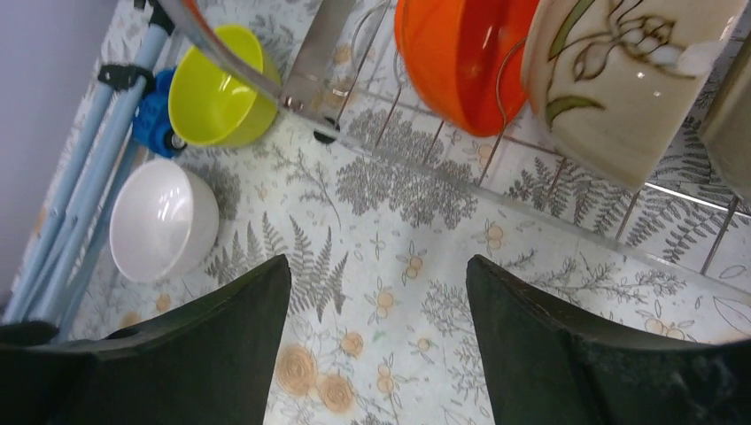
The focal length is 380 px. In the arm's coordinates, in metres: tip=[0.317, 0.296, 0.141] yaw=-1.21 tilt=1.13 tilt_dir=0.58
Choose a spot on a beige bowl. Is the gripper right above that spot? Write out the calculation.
Beige bowl: at (620, 80)
Going straight down, the gripper lands at: (460, 279)
Offset right in the picture ≈ 0.089 m
Offset up in the picture ≈ 0.060 m
Picture right, in the arm's axes = (cos(yaw), sin(yaw)) = (cos(-1.21), sin(-1.21)) = (0.353, -0.936)
Picture up, in the arm's axes = (-sin(yaw), cos(yaw)) = (0.936, 0.353)
Move = offset right * picture right + offset up * picture up = 0.089 * (0.353, -0.936) + 0.060 * (0.936, 0.353) = (0.088, -0.062) m
Target = tip + move = (0.317, 0.296) + (0.088, -0.062) = (0.405, 0.234) m
Distance to move = sqrt(0.088^2 + (-0.062)^2) = 0.108 m
Lined up (within 0.02 m)? 0.108 >= 0.02, so no
